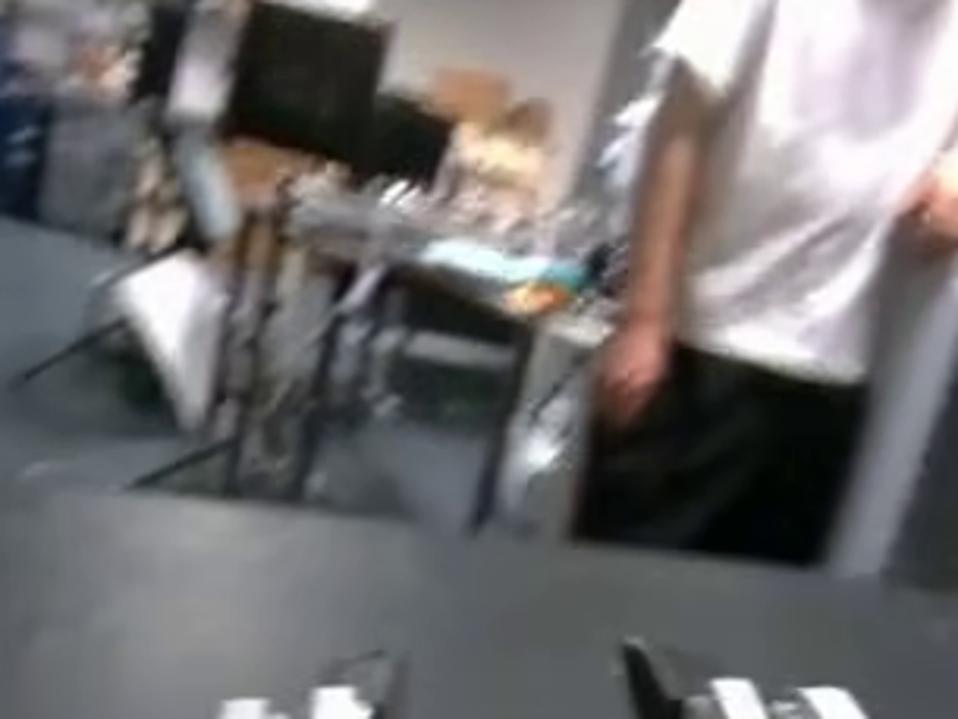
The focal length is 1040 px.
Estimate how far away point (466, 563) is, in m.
0.641
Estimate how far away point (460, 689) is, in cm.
49.7
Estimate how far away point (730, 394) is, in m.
1.286
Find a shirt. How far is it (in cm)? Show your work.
Pixel: (843, 32)
Edge pixels: (656, 43), (912, 191)
Size in pixels = sqrt((912 - 656)^2 + (191 - 43)^2) = 296 px
Actual size: about 37.8 cm
Distance = focal length * actual size / size in pixels = 1040 * 37.8 / 296 = 132.8 cm
